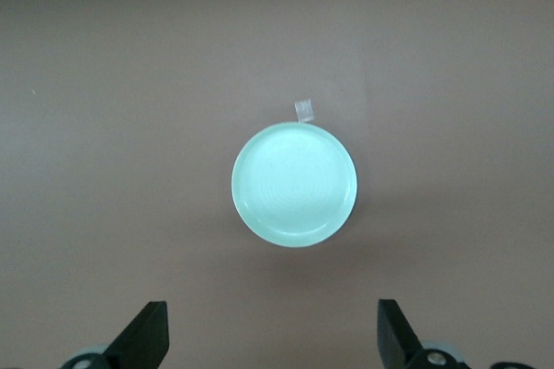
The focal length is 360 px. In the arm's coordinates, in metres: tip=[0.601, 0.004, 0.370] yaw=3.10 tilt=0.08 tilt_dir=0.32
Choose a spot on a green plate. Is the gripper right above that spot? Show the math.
Green plate: at (295, 179)
Spot straight below the gripper: (307, 186)
Gap right in the picture ≈ -0.017 m
Gap up in the picture ≈ 0.010 m
Picture right, in the arm's axes = (cos(yaw), sin(yaw)) = (cos(3.10), sin(3.10)) = (-0.999, 0.042)
Picture up, in the arm's axes = (-sin(yaw), cos(yaw)) = (-0.042, -0.999)
Move = gap right * picture right + gap up * picture up = -0.017 * (-0.999, 0.042) + 0.010 * (-0.042, -0.999) = (0.017, -0.011) m
New position = tip + move = (0.601, 0.004) + (0.017, -0.011) = (0.618, -0.007) m
Distance to move = sqrt(0.017^2 + (-0.011)^2) = 0.02025 m
Lined up (within 0.02 m)? 0.02025 >= 0.02, so no
